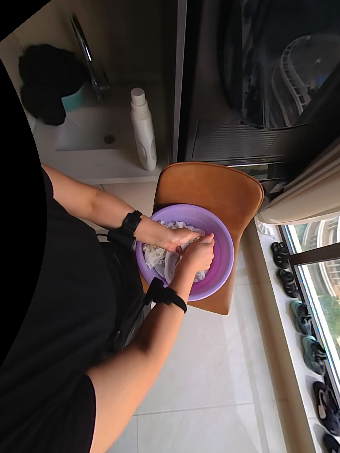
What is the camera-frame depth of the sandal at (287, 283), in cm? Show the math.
Edges: (281, 268), (296, 298)
True size parallel to the image plane ≈ 23.4 cm
Size in the image = √((296 - 281)² + (298 - 268)²) = 34 px
Focal length ≈ 170 px
Depth = focal length × true size / size in the image = 170 × 23.4 / 34 = 117.0 cm
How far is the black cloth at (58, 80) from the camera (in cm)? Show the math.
Edges: (54, 46), (54, 126)
True size parallel to the image plane ≈ 36.8 cm
Size in the image = 126 - 46 = 80 px
Depth = focal length × true size / size in the image = 170 × 36.8 / 80 = 78.2 cm
